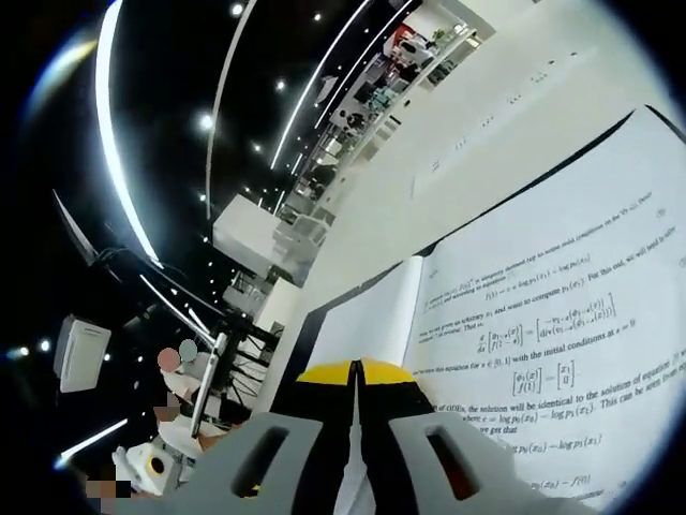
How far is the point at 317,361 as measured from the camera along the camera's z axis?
0.248 m

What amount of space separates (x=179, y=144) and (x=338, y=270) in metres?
3.305

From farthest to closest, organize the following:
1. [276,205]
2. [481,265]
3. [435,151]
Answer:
[276,205], [435,151], [481,265]

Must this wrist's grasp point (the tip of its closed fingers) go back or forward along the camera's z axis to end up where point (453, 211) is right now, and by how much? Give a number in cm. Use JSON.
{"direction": "forward", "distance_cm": 4.7}

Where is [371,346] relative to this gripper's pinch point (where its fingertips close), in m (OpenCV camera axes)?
(0.011, 0.002, 0.040)

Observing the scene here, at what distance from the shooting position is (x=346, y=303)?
0.272 m

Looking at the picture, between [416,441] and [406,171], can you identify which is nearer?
[416,441]

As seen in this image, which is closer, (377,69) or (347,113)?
(377,69)

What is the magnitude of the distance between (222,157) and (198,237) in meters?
1.717

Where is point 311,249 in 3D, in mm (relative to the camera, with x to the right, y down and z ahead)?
(-645, -209, 3600)

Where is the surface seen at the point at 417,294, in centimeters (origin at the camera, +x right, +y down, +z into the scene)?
(4.4, 2.1, 14.5)

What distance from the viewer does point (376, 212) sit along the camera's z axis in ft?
1.240

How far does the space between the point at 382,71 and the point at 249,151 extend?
3131 millimetres

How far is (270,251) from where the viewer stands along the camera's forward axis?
13.529 ft

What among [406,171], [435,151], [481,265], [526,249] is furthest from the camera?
[406,171]

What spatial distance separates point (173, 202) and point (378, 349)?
3.990m

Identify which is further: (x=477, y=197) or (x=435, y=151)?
(x=435, y=151)

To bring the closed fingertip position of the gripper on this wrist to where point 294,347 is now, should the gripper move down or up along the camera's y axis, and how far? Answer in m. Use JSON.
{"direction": "down", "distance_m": 0.092}

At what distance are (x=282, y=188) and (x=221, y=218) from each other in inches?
60.90

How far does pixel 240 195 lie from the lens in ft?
14.654

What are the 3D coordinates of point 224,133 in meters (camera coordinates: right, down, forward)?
(-2.094, -2.125, 2.865)

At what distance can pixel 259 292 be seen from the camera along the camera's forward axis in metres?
4.593

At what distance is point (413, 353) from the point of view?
0.117 metres

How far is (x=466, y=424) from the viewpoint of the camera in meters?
0.050

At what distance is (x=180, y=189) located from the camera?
2.710 meters

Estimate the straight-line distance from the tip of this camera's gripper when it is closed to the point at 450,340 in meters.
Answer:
0.057

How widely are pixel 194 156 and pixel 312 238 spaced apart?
2.317m
